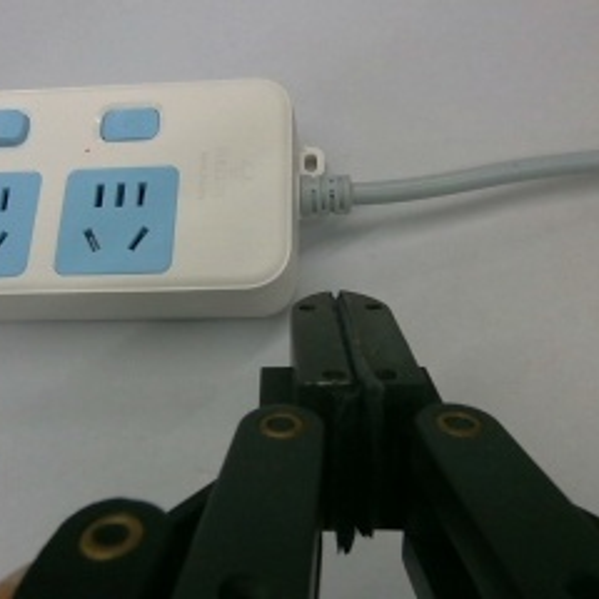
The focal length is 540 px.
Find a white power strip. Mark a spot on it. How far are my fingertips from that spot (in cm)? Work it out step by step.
Where the fingertips would meet: pixel (338, 335), depth ~ 11.4 cm
White power strip: pixel (91, 203), depth ~ 15.9 cm
Ahead = object depth - fingertip depth = 15.9 - 11.4 = 4.5 cm
Right of the fingertips ~ -6.9 cm
Down from the fingertips ~ -3.6 cm
Straight-line distance = sqrt(ahead**2 + right**2 + down**2) = sqrt(4.5**2 + (-6.9)**2 + (-3.6)**2) = 9.0 cm
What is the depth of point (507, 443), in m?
0.069
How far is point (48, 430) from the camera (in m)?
0.169
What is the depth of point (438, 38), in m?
0.208
